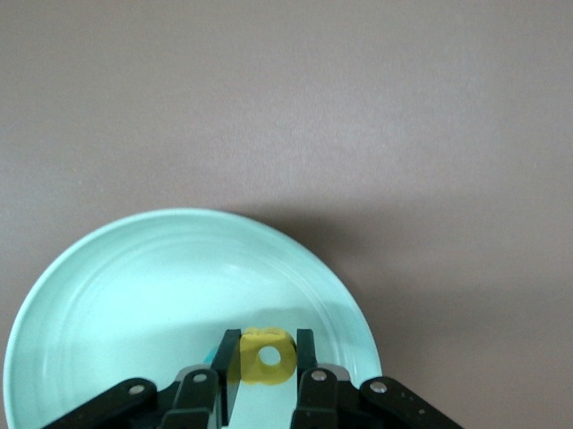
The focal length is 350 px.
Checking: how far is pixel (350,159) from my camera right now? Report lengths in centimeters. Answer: 19.2 centimeters
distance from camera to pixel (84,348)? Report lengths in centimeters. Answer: 19.7 centimeters
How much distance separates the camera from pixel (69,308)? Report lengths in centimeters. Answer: 19.1 centimeters
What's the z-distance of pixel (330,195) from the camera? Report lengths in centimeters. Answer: 19.4 centimeters
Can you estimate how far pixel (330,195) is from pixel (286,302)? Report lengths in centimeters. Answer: 6.5 centimeters
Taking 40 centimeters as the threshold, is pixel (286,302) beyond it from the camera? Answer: no
